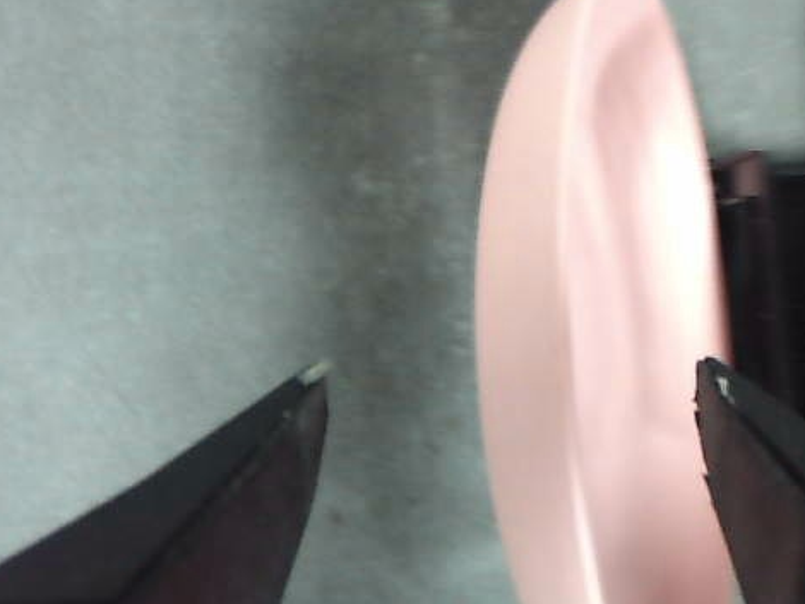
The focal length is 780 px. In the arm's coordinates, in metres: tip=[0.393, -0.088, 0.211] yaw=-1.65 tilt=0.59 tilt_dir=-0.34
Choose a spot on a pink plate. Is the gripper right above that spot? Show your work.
Pink plate: pixel (629, 284)
Where the gripper would land: (501, 382)
Error right in the image ≈ 0.060 m
Error up in the image ≈ 0.030 m
Image right, in the arm's axes = (cos(yaw), sin(yaw)) = (cos(-1.65), sin(-1.65)) = (-0.079, -0.997)
Image up, in the arm's axes = (-sin(yaw), cos(yaw)) = (0.997, -0.079)
Move = error right * image right + error up * image up = 0.060 * (-0.079, -0.997) + 0.030 * (0.997, -0.079) = (0.025, -0.062) m
New position = tip + move = (0.393, -0.088) + (0.025, -0.062) = (0.418, -0.150) m
Distance to move = sqrt(0.025^2 + (-0.062)^2) = 0.067 m
Lined up (within 0.02 m)? 0.067 >= 0.02, so no
